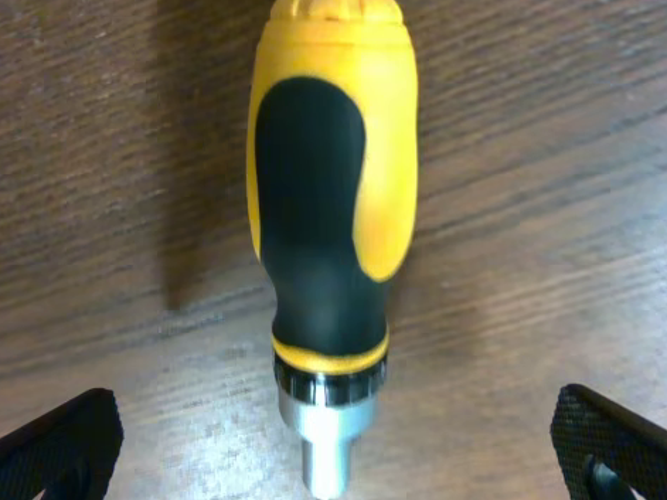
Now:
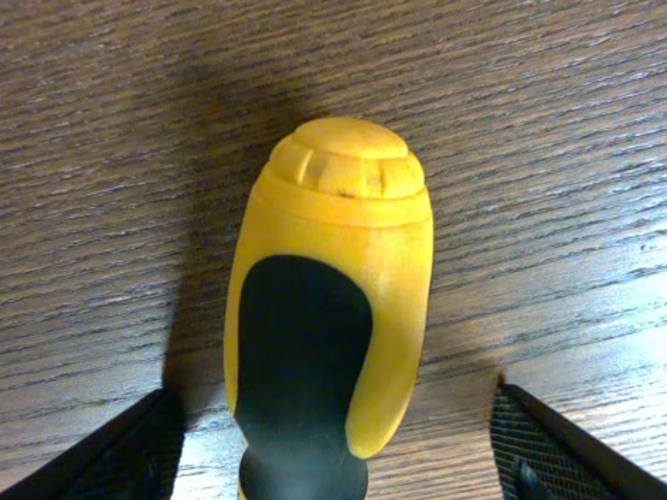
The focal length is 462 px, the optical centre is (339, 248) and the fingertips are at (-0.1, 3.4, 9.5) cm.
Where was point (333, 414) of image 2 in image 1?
[341, 225]
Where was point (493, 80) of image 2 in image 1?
out of view
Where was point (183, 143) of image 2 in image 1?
[202, 42]
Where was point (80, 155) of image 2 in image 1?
[116, 62]
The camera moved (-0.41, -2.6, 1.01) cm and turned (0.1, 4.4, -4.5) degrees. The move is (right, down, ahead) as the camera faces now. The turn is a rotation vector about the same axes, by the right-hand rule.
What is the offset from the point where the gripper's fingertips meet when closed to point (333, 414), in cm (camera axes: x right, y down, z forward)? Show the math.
In image 1: (341, 225)
Lens distortion: small
Corrected for the turn = (341, 225) rotated by (-0.1, -4.4, 4.5) degrees = (307, 225)
Parallax in y = 225 - 414 = -189 px
Pixels from centre = 225 - 248 = -23 px
Depth = (focal length * move down - pixels from centre * move ahead) / parallax = (462 * (-2.6) - (-23) * 1.01) / (-189) = (-1201.2 - (-23.23)) / (-189) = -1177.97 / (-189) = 6.2 cm
Right of the camera = (x - centre x) * depth / focal length = (333 - 339) * 6.2 / 462 = -0.1 cm
Down from the camera = (y - centre y) * depth / focal length = (414 - 248) * 6.2 / 462 = 2.2 cm
From the fingertips = (right, down, depth) - fingertips = (-0.1, 2.2, 6.2) - (-0.1, 3.4, 9.5) = (0.0, -1.2, -3.3) cm
Is that point where the fingertips would close? no
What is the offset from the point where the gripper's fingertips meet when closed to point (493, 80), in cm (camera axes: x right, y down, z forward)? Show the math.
In image 1: out of view, so can't triangulate
Depth ~ 7.7 cm
Right of the camera = (x - centre x) * depth / focal length = (493 - 339) * 7.7 / 462 = 2.6 cm
Down from the camera = (y - centre y) * depth / focal length = (80 - 248) * 7.7 / 462 = -2.8 cm
From the fingertips = (right, down, depth) - fingertips = (2.6, -2.8, 7.7) - (-0.1, 3.4, 9.5) = (2.7, -6.2, -1.8) cm
Is that point where the fingertips would close? no
